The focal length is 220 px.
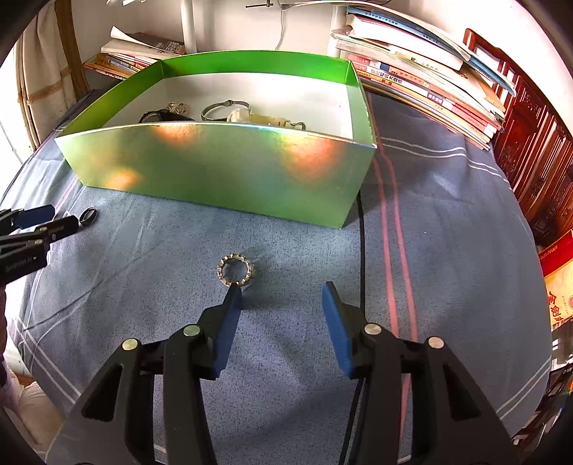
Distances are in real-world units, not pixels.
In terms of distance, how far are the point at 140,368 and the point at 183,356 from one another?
0.058 ft

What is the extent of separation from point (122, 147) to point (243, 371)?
0.541 feet

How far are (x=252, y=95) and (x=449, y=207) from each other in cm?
27.8

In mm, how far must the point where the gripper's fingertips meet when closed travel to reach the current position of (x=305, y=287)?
13

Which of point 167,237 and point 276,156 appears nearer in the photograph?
point 276,156

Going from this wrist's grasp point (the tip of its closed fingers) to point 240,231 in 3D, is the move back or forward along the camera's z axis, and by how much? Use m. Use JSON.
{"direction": "forward", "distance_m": 0.022}

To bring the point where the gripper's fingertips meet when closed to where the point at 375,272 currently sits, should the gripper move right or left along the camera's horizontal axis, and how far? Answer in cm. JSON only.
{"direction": "right", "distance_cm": 6.1}

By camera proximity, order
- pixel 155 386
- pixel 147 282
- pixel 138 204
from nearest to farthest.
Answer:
pixel 155 386 → pixel 147 282 → pixel 138 204

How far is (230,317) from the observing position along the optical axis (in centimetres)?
9.3

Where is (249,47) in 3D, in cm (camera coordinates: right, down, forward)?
(-8.8, -47.8, 41.2)

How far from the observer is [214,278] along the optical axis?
133mm

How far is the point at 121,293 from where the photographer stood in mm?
121

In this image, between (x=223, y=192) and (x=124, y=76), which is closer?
(x=223, y=192)

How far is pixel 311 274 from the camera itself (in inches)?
5.38

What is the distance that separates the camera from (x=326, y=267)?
13.9 cm

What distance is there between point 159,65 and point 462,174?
1.453 ft

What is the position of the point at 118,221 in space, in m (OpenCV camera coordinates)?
(-0.142, -0.010, 0.151)

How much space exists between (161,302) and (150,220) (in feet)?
0.23

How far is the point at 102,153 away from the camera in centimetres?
12.2

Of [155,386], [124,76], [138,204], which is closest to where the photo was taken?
[155,386]

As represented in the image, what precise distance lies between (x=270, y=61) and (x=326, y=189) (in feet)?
0.71

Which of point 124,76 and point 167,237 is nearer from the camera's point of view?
point 167,237

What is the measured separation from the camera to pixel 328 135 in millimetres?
94

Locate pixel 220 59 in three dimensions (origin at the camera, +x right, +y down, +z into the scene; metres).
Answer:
(-0.084, -0.230, 0.216)

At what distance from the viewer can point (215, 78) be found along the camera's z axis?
24.2 centimetres

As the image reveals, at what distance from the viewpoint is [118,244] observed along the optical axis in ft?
0.46

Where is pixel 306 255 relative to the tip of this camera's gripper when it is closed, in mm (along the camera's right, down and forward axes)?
(14, -22, 14)
